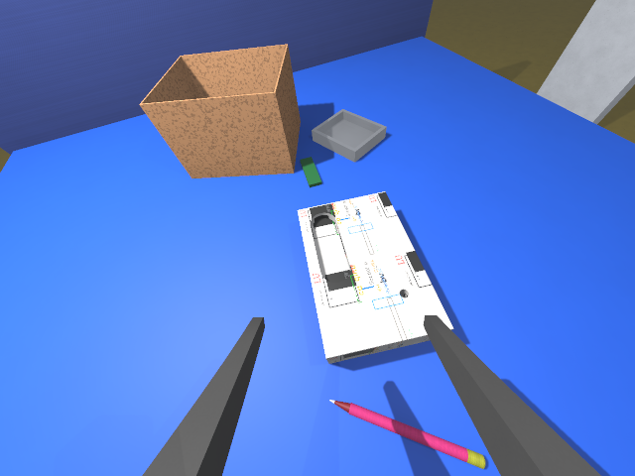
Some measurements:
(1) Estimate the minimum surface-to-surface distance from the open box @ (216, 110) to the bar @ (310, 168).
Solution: Approximately 0.4 inches
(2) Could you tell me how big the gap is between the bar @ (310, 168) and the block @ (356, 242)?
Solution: Approximately 3.3 inches
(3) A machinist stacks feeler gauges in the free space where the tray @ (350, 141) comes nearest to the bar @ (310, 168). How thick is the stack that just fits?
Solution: Approximately 1.7 inches
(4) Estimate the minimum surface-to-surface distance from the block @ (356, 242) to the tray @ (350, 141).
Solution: Approximately 4.9 inches
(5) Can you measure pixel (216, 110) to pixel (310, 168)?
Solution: Approximately 6.6 inches
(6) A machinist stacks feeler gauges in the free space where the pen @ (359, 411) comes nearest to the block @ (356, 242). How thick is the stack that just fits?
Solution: Approximately 1.3 inches
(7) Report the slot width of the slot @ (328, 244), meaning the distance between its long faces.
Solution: Approximately 1.3 inches
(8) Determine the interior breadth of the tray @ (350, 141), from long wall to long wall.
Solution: Approximately 3.1 inches
